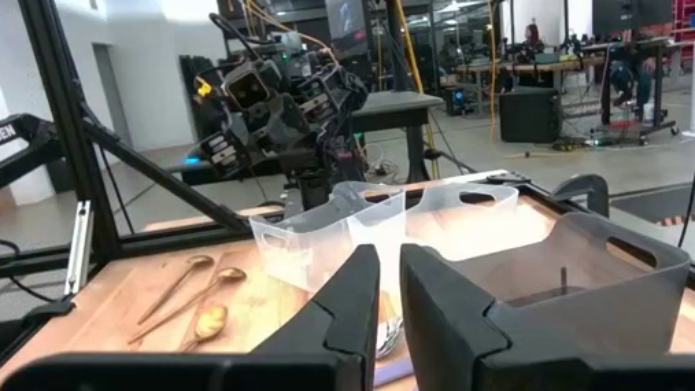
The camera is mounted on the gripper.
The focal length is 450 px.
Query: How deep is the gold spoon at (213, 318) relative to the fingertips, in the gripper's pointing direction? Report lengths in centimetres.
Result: 30
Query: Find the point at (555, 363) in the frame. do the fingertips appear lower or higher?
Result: Higher.
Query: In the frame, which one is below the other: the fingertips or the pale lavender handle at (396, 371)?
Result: The pale lavender handle at (396, 371).
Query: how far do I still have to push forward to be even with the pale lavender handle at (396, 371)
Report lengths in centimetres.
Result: 21
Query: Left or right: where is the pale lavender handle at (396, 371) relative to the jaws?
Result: right
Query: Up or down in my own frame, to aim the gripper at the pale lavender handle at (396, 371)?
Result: down
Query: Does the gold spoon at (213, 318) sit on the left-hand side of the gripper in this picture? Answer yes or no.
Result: Yes.
